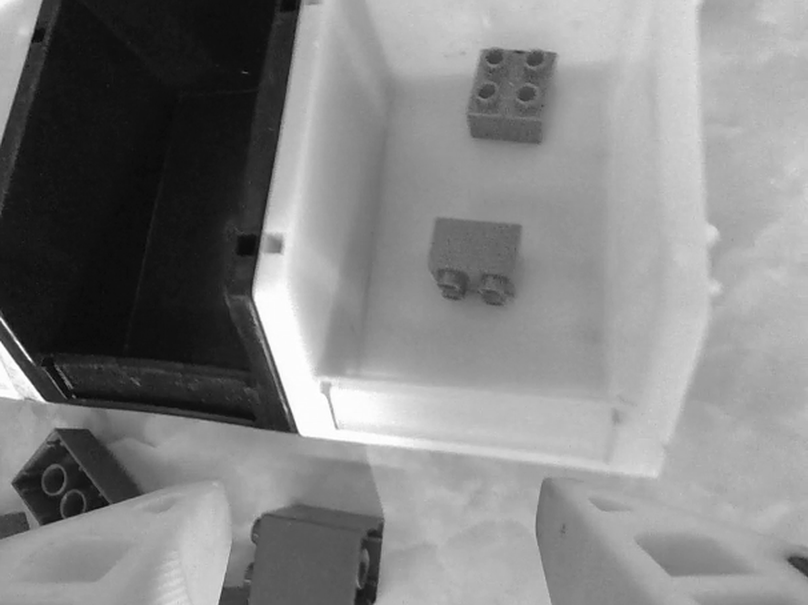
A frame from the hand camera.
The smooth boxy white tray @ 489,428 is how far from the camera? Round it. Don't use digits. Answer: Seventeen centimetres.
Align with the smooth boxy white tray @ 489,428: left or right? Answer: Right.
